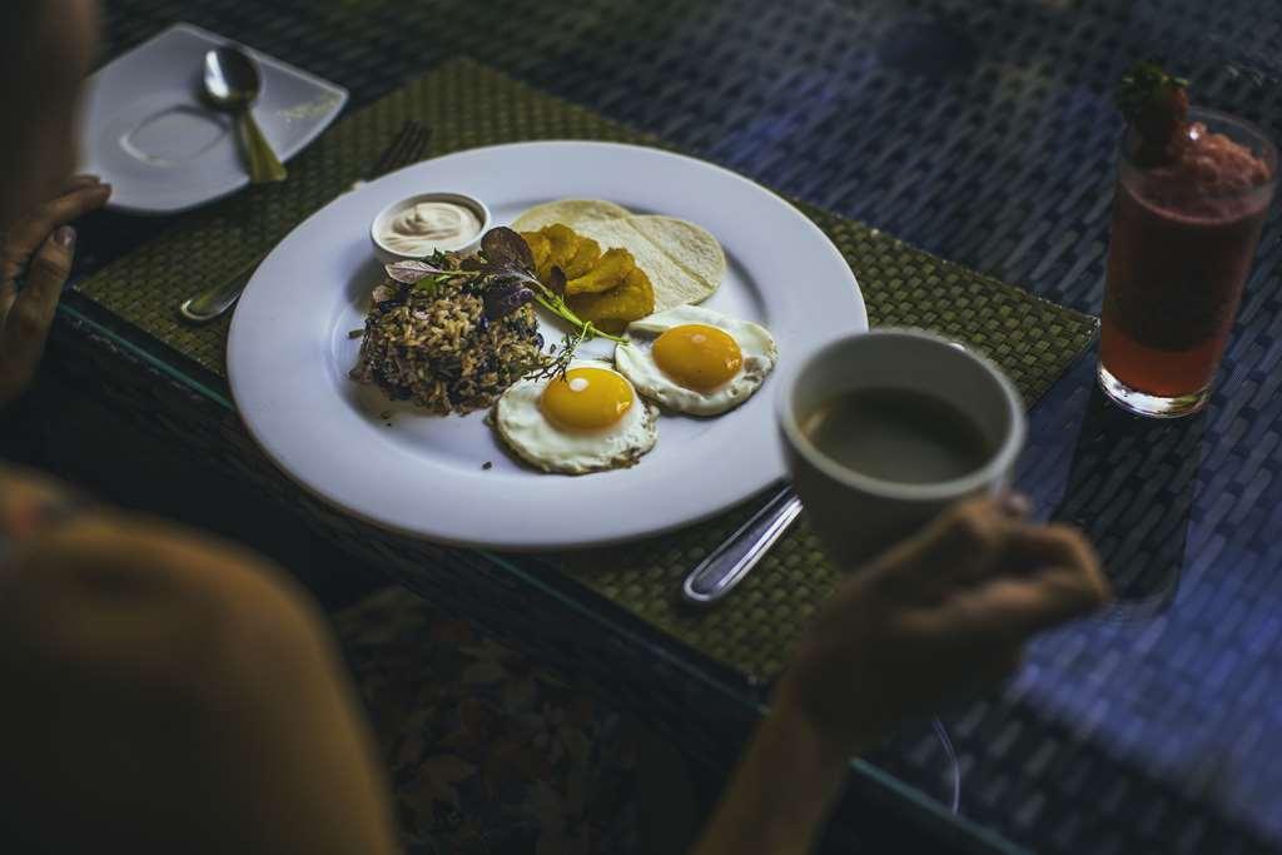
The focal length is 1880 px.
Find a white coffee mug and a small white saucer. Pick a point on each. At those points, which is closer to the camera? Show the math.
White coffee mug: pixel (873, 498), depth ≈ 68.8 cm
Small white saucer: pixel (180, 128), depth ≈ 104.0 cm
Comparison: 68.8 < 104.0
Closer to the camera: white coffee mug
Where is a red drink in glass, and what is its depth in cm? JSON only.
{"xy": [1182, 262], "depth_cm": 77.8}
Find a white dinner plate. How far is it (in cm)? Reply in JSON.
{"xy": [458, 450], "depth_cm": 83.6}
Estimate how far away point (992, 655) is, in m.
0.65
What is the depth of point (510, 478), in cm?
81.8
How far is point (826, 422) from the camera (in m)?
0.74
